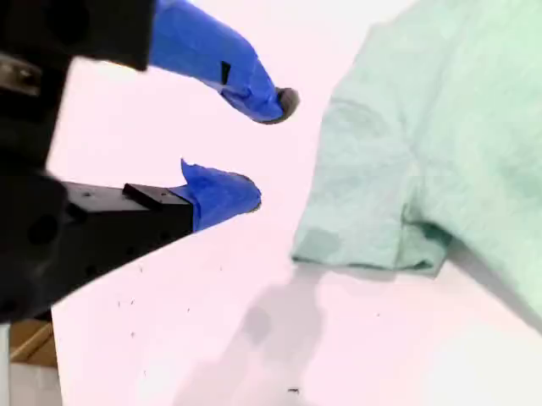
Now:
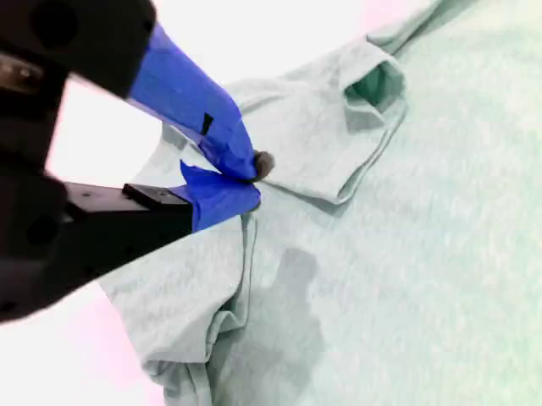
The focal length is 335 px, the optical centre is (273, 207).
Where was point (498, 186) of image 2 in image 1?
out of view
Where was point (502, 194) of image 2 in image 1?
out of view
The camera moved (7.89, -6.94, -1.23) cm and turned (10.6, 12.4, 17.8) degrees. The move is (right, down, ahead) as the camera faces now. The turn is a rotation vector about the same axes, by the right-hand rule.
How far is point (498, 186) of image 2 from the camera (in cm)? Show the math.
In image 1: out of view, so can't triangulate
Depth by eye ≈ 6.1 cm
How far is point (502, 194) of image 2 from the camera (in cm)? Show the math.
In image 1: out of view, so can't triangulate
Depth by eye ≈ 6.0 cm
